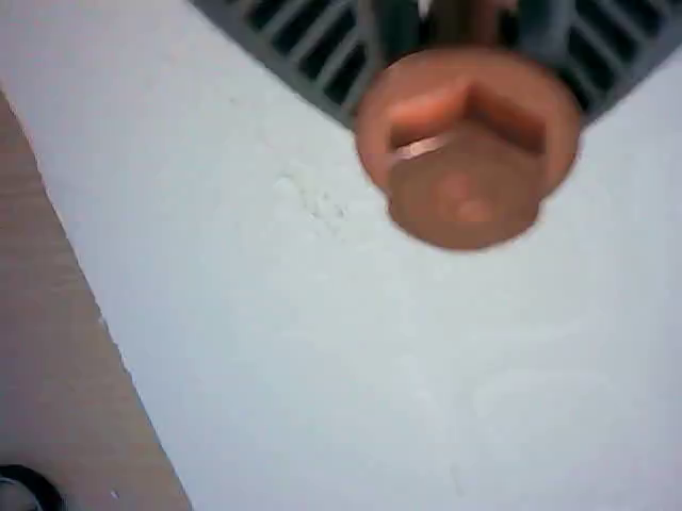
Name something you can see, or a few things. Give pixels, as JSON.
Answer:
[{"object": "bolt", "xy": [466, 149]}]

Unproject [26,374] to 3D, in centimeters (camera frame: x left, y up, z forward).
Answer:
(12.6, -5.2, 20.1)

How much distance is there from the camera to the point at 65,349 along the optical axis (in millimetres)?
205

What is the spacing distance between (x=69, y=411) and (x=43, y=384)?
1.6 cm

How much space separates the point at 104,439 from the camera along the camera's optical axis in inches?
8.16

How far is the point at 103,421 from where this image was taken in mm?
208

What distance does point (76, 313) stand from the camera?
0.207 m

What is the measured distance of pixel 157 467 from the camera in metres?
0.213

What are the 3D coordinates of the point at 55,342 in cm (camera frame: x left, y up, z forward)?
(11.5, -3.9, 20.5)

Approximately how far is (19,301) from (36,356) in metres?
0.024

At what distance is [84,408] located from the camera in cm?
20.6

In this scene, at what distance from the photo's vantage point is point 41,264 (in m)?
0.204

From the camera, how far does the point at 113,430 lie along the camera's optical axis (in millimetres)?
209
